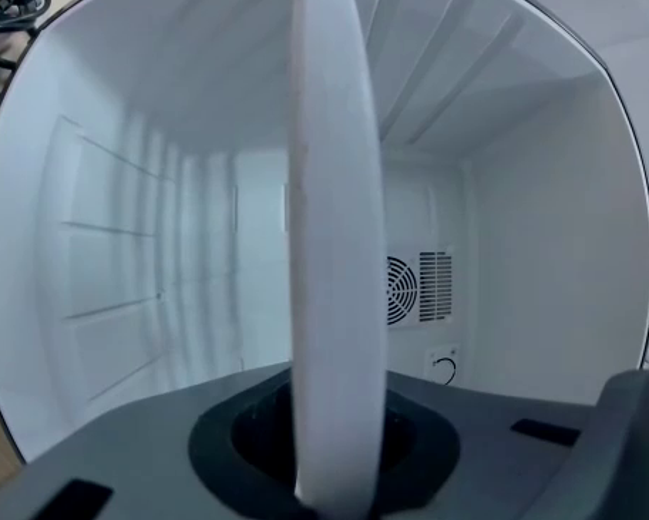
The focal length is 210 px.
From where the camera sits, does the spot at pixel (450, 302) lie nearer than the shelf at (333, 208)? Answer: No.
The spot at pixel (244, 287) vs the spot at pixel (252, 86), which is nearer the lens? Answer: The spot at pixel (252, 86).
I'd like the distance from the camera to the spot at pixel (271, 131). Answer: 19.9 cm.
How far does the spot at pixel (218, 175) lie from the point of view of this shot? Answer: 22.7 cm.
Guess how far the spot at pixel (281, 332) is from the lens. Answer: 24.0 cm.
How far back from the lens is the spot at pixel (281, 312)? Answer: 24.0 cm.
